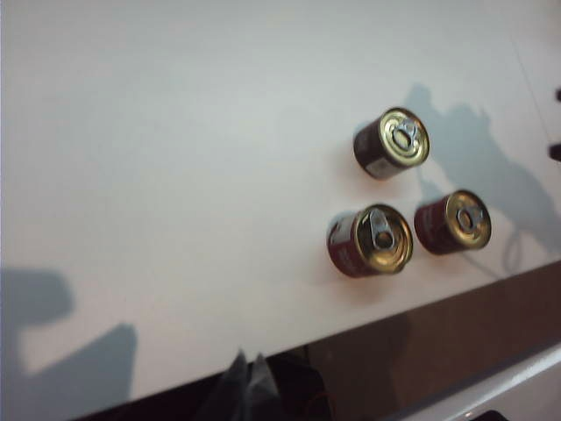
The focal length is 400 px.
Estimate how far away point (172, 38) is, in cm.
29.6
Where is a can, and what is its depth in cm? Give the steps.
Pixel: (392, 145)
Edge pixels: (363, 167), (422, 123)
Apparent size = √((422 − 363)² + (167 − 123)²) = 74 px
Physical size ≈ 6.3 cm
Distance from the camera = focal length × physical size / apparent size = 400 × 6.3 / 74 = 34.1 cm
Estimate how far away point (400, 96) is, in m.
0.40
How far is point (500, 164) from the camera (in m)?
0.45
